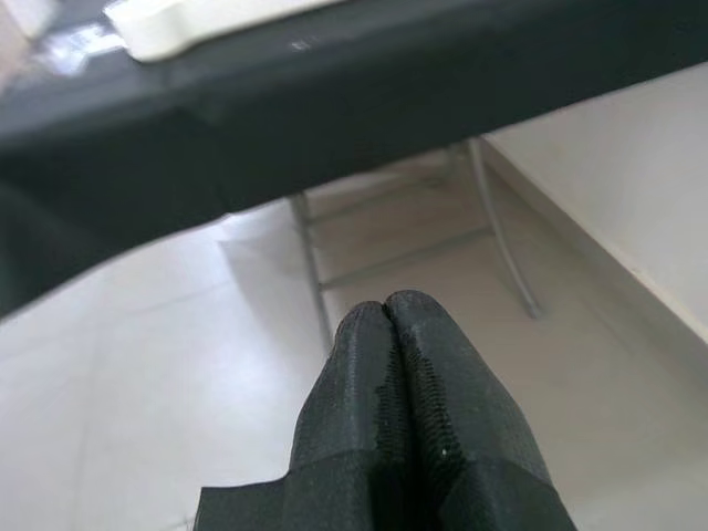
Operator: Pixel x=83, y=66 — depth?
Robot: 43.0 cm.
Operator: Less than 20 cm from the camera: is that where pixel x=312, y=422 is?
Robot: Yes.
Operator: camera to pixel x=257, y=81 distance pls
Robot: 37.1 cm.
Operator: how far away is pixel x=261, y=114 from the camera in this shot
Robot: 37.1 cm.
